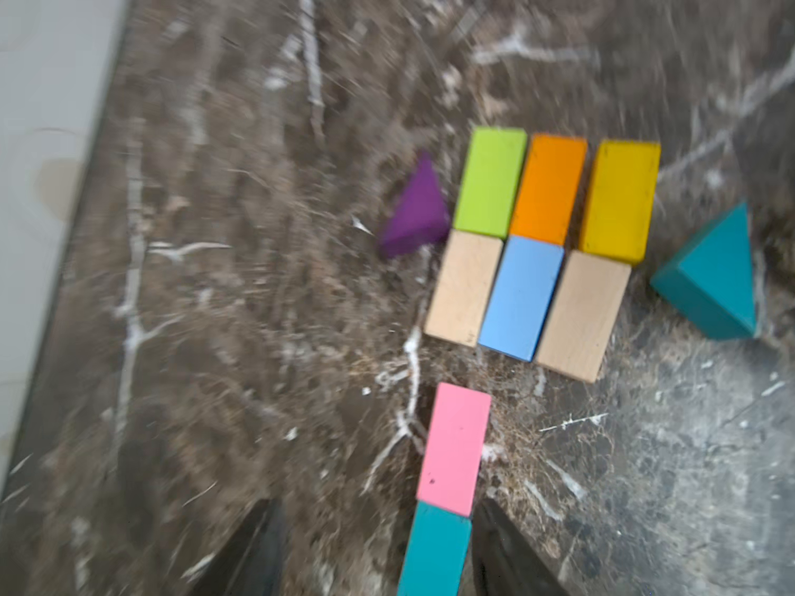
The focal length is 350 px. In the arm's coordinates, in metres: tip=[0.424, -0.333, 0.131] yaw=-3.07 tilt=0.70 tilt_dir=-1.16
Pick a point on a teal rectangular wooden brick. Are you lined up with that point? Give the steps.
Teal rectangular wooden brick: pixel (430, 567)
Spot straight below the gripper: (427, 449)
Offset right in the picture ≈ -0.001 m
Offset up in the picture ≈ -0.056 m
Picture right, in the arm's axes = (cos(yaw), sin(yaw)) = (cos(-3.07), sin(-3.07)) = (-0.997, -0.072)
Picture up, in the arm's axes = (-sin(yaw), cos(yaw)) = (0.072, -0.997)
Move = offset right · picture right + offset up · picture up = -0.001 · (-0.997, -0.072) + (-0.056) · (0.072, -0.997) = (-0.003, 0.056) m
Target = tip + move = (0.424, -0.333) + (-0.003, 0.056) = (0.421, -0.277) m
Length of the move = √((-0.003)² + 0.056²) = 0.056 m
Lined up (within 0.02 m)? 0.056 ≥ 0.02, so no
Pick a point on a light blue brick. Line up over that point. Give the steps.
Light blue brick: pixel (522, 300)
Spot straight below the gripper: (427, 449)
Offset right in the picture ≈ 0.055 m
Offset up in the picture ≈ 0.075 m
Picture right, in the arm's axes = (cos(yaw), sin(yaw)) = (cos(-3.07), sin(-3.07)) = (-0.997, -0.072)
Picture up, in the arm's axes = (-sin(yaw), cos(yaw)) = (0.072, -0.997)
Move = offset right · picture right + offset up · picture up = 0.055 · (-0.997, -0.072) + 0.075 · (0.072, -0.997) = (-0.049, -0.079) m
Target = tip + move = (0.424, -0.333) + (-0.049, -0.079) = (0.375, -0.412) m
Length of the move = √((-0.049)² + (-0.079)²) = 0.093 m
Lined up to begin with (within 0.02 m)? 0.093 ≥ 0.02, so no
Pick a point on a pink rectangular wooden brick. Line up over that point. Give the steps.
Pink rectangular wooden brick: pixel (456, 448)
Spot straight below the gripper: (427, 449)
Offset right in the picture ≈ 0.016 m
Offset up in the picture ≈ 0.001 m
Picture right, in the arm's axes = (cos(yaw), sin(yaw)) = (cos(-3.07), sin(-3.07)) = (-0.997, -0.072)
Picture up, in the arm's axes = (-sin(yaw), cos(yaw)) = (0.072, -0.997)
Move = offset right · picture right + offset up · picture up = 0.016 · (-0.997, -0.072) + 0.001 · (0.072, -0.997) = (-0.016, -0.002) m
Target = tip + move = (0.424, -0.333) + (-0.016, -0.002) = (0.408, -0.335) m
Length of the move = √((-0.016)² + (-0.002)²) = 0.016 m
Lined up to begin with (within 0.02 m)? 0.016 < 0.02, so yes
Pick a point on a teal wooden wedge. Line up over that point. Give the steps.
Teal wooden wedge: pixel (712, 280)
Spot straight below the gripper: (427, 449)
Offset right in the picture ≈ 0.133 m
Offset up in the picture ≈ 0.076 m
Picture right, in the arm's axes = (cos(yaw), sin(yaw)) = (cos(-3.07), sin(-3.07)) = (-0.997, -0.072)
Picture up, in the arm's axes = (-sin(yaw), cos(yaw)) = (0.072, -0.997)
Move = offset right · picture right + offset up · picture up = 0.133 · (-0.997, -0.072) + 0.076 · (0.072, -0.997) = (-0.127, -0.085) m
Target = tip + move = (0.424, -0.333) + (-0.127, -0.085) = (0.297, -0.418) m
Length of the move = √((-0.127)² + (-0.085)²) = 0.153 m
Lined up to begin with (within 0.02 m)? 0.153 ≥ 0.02, so no
